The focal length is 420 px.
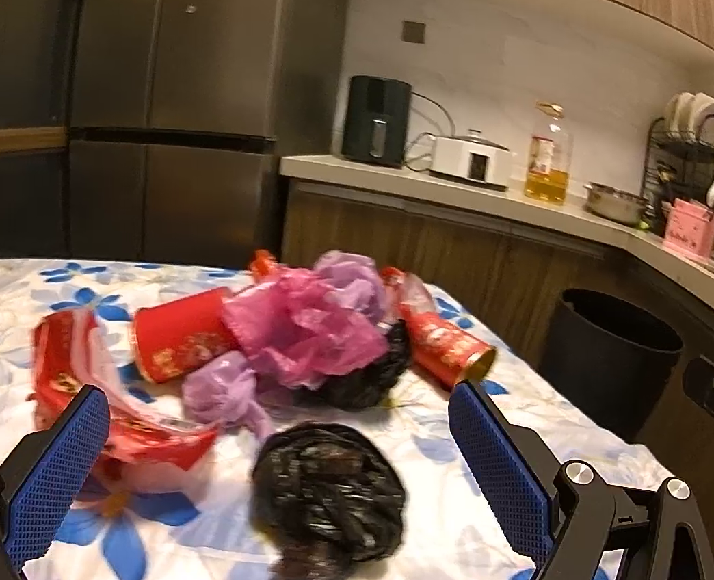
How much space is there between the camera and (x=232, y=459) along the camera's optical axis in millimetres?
262

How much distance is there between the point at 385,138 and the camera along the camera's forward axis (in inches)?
50.32

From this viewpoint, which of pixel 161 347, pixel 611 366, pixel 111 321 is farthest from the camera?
pixel 611 366

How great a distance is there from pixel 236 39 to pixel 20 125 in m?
0.753

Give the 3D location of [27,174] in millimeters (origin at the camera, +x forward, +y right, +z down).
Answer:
(959, -1005, -361)

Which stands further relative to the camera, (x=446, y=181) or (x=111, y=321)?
(x=446, y=181)

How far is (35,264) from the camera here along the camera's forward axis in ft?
1.610

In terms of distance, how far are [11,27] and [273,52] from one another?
0.836m

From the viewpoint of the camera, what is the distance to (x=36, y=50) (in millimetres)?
855

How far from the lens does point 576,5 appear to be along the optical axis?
41.89 inches

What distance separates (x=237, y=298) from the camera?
1.017ft

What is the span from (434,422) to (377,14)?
5.129ft

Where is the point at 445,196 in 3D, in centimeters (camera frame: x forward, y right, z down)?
(102.2, 22.8, -23.1)

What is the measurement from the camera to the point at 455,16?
4.368 feet

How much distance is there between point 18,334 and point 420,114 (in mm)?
1476

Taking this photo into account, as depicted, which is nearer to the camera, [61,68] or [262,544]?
[262,544]

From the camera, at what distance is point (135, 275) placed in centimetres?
53.0

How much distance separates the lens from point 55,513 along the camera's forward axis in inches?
2.53

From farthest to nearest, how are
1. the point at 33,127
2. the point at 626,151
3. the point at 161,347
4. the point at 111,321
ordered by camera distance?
the point at 626,151
the point at 33,127
the point at 111,321
the point at 161,347

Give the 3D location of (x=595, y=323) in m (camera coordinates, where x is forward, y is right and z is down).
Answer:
(0.634, 0.415, 0.059)

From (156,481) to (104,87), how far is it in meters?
1.197

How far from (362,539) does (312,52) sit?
1250 millimetres
